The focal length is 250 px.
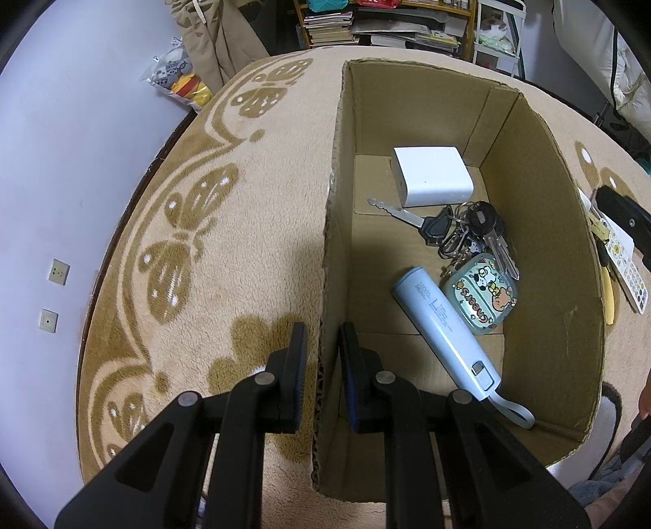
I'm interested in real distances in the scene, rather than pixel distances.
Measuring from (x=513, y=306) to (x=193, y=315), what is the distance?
0.895 ft

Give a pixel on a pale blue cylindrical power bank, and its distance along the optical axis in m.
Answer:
(444,326), 0.148 m

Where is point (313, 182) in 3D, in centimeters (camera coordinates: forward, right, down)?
(23.1, -0.9, -7.9)

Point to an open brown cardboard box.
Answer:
(541, 228)

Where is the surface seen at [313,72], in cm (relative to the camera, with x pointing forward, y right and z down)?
(31.3, -1.3, -30.7)

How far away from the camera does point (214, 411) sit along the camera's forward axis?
0.07 meters

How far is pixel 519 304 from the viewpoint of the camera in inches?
5.73

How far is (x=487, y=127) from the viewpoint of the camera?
157 mm

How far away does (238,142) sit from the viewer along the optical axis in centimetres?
28.4

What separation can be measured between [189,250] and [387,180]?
21.0cm

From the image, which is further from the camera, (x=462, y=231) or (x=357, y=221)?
(x=357, y=221)

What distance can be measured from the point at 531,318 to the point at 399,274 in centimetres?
11.1

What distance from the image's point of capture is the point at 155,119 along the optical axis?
2.559 ft

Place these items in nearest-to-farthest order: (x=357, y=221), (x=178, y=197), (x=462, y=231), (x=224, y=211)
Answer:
(x=462, y=231)
(x=357, y=221)
(x=224, y=211)
(x=178, y=197)

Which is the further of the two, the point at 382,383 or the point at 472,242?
the point at 472,242

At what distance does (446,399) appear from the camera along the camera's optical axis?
6.7 cm

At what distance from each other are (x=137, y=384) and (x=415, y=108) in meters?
0.38

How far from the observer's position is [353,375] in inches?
3.11

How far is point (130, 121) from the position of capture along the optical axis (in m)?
0.67
